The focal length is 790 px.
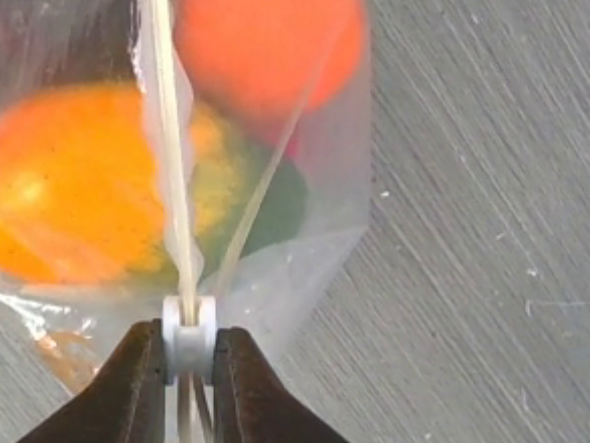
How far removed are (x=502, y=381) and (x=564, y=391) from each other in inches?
1.39

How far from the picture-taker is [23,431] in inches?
13.90

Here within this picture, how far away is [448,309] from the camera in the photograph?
39.8cm

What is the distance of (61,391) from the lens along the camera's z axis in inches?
13.99

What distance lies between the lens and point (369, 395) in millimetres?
393

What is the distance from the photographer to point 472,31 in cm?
38.3

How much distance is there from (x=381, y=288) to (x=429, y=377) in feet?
0.17

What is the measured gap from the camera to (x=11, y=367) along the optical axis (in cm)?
34.8

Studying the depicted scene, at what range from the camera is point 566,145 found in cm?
40.2

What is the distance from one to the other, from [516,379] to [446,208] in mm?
97

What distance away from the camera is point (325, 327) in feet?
1.26

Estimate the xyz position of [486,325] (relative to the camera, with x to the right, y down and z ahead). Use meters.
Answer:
(0.094, 0.052, 0.404)

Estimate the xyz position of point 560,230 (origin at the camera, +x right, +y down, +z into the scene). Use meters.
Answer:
(0.130, 0.005, 0.407)

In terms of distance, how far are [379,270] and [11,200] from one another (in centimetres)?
24.0

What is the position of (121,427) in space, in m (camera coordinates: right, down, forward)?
(-0.020, 0.024, 0.090)

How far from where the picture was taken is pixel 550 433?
1.381ft

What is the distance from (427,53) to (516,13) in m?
0.05
